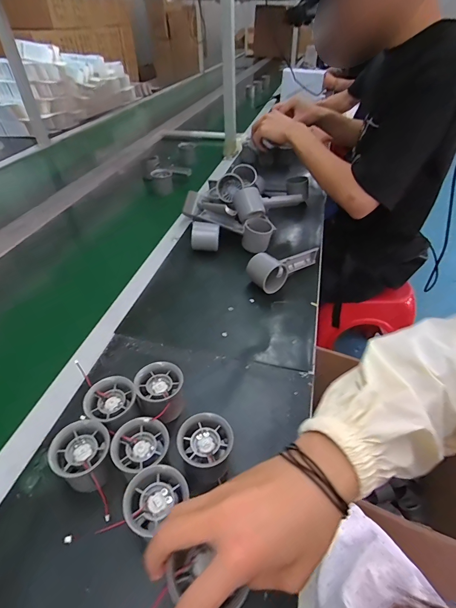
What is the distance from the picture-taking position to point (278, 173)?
109.6cm

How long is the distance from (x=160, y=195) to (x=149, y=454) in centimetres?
74.1

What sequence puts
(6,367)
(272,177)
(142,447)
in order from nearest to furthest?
(142,447) → (6,367) → (272,177)

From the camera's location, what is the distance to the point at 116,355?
0.482 metres

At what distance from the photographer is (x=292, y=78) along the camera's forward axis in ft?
5.027

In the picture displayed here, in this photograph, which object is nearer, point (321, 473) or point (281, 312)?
point (321, 473)

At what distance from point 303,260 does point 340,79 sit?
1820 millimetres

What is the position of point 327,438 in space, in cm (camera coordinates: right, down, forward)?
(7.1, 9.7, 23.9)

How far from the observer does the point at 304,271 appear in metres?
0.650

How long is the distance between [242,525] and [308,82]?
1.839m

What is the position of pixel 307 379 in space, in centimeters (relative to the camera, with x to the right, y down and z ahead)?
(10.9, 10.4, 45.7)

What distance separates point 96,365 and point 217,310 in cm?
21.0

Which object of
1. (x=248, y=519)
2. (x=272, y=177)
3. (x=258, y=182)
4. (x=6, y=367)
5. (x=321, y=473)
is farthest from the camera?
(x=272, y=177)

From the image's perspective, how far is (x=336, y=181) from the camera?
2.272 ft

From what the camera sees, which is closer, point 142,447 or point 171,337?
point 142,447

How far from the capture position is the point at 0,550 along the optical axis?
0.306m

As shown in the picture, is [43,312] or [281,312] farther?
[43,312]

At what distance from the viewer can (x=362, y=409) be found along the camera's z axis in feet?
0.819

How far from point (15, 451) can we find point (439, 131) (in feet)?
2.884

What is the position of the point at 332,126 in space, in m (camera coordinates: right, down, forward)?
(0.304, -0.518, 0.970)

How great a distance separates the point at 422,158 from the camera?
0.729 m

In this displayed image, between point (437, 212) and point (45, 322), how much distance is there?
3.203ft

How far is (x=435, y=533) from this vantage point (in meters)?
0.582
